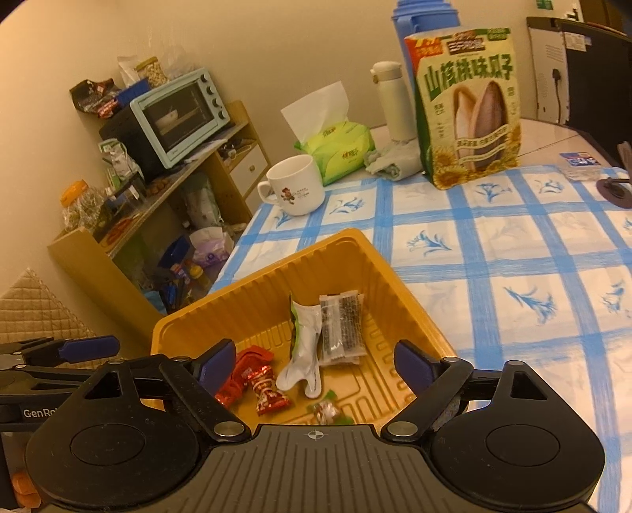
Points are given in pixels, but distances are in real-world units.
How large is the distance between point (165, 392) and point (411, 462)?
7.0 centimetres

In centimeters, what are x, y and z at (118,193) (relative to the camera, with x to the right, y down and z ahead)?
(-59.8, -24.1, 72.9)

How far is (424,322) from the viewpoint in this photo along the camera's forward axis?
21.5 centimetres

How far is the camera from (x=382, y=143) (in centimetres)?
62.6

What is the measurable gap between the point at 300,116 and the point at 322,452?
557 mm

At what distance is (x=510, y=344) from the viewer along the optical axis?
0.761 feet

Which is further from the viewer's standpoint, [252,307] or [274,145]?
[274,145]

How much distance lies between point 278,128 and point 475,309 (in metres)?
1.19

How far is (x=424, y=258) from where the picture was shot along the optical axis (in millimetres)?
347

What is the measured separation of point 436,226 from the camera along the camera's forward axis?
37.9 centimetres

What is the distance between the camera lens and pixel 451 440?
50 mm

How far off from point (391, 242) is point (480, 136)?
22.9 cm

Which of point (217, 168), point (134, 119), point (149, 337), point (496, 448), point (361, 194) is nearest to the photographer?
point (496, 448)

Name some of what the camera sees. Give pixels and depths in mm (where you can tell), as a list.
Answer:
- small green-ended candy (328,410): 237 mm
- big sunflower seed bag (468,107): 338 mm
- dark clear packet (342,328)
- white-backed packet (304,347): 285 mm
- worktop (494,253): 312 mm

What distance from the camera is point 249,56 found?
3.100 feet

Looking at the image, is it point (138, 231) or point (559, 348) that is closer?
point (559, 348)

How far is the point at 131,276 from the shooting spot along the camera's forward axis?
0.97 meters

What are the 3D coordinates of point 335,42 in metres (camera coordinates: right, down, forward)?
(0.075, -0.857, 0.851)
